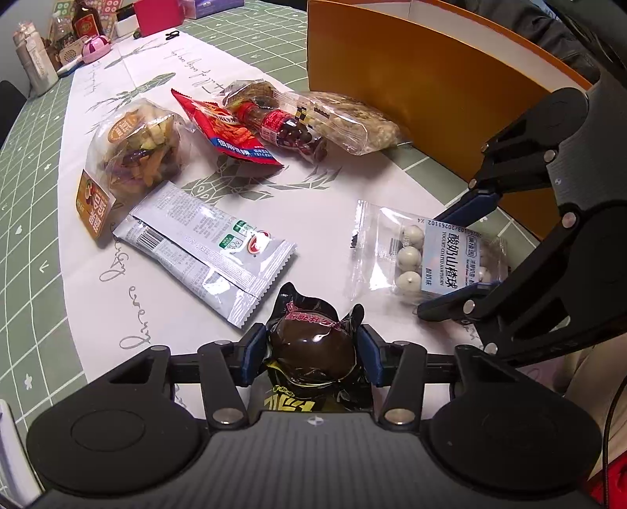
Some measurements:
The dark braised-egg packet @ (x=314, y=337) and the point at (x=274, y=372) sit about 2.7 centimeters from each other.
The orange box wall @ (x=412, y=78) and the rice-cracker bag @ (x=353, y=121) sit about 7.2 centimeters from each other.
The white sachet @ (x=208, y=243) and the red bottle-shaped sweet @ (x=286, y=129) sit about 11.0 centimeters from each other.
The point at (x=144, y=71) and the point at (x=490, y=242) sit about 54.7 centimeters from each other.
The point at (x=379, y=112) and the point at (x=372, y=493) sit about 26.8 centimeters from each other.
